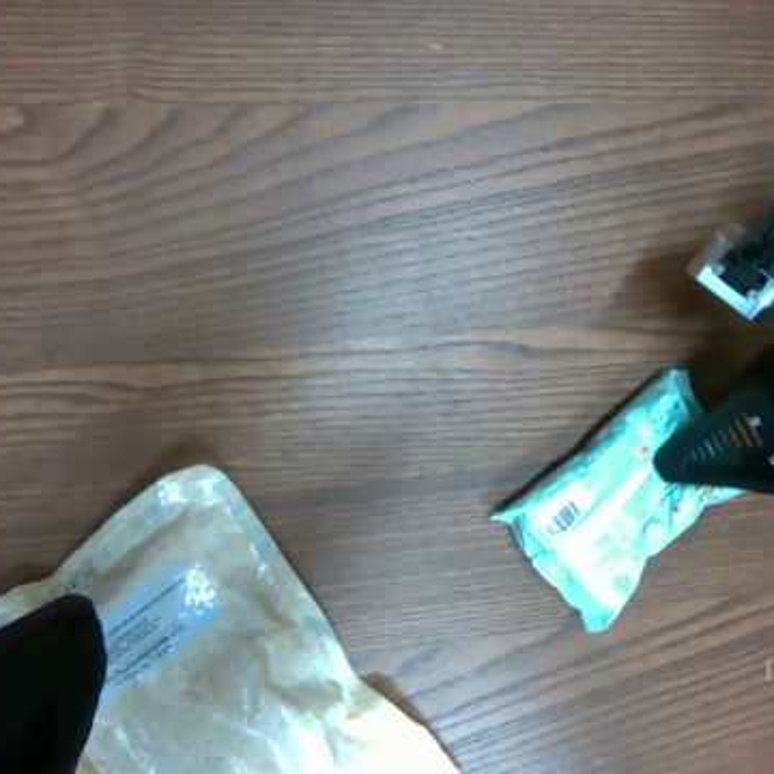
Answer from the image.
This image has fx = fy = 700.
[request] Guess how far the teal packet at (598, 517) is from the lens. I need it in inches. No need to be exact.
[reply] 14 in
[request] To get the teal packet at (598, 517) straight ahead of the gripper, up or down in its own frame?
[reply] down
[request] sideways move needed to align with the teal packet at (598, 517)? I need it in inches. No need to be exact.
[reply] right: 3 in
